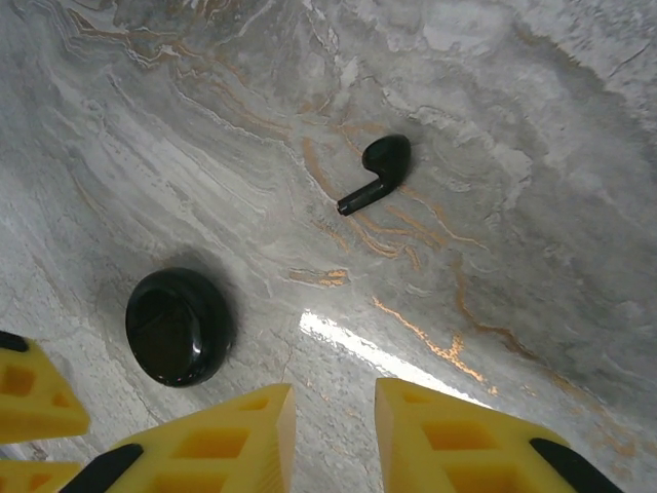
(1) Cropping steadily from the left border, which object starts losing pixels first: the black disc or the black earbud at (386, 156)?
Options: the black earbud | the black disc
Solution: the black disc
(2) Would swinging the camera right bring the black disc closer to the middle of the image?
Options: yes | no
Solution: no
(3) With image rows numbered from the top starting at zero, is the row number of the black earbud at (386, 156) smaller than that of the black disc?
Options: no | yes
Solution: yes
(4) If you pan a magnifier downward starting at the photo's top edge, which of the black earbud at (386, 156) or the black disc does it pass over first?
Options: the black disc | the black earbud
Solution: the black earbud
